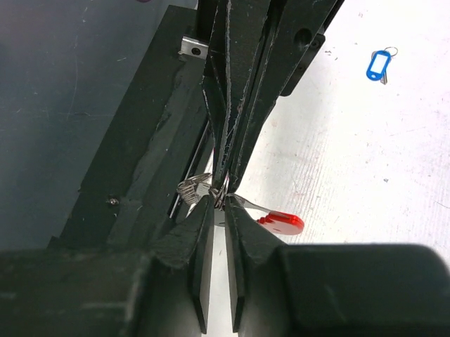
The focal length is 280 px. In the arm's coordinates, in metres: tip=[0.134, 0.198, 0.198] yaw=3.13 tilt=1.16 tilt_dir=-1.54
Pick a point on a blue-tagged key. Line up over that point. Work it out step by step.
Blue-tagged key: pixel (382, 57)
Spot straight below the gripper: (235, 228)
Gap right in the image ~ 0.211 m
Gap up in the image ~ 0.234 m
Image right, in the arm's axes = (cos(yaw), sin(yaw)) = (cos(3.13), sin(3.13)) = (-1.000, 0.012)
Image up, in the arm's axes = (-sin(yaw), cos(yaw)) = (-0.012, -1.000)
Move = gap right * image right + gap up * image up = 0.211 * (-1.000, 0.012) + 0.234 * (-0.012, -1.000) = (-0.214, -0.231) m
New position = tip + move = (0.134, 0.198) + (-0.214, -0.231) = (-0.080, -0.033) m
Distance to move = sqrt((-0.214)**2 + (-0.231)**2) = 0.315 m
Lined up already (within 0.02 m)? 0.315 >= 0.02, so no
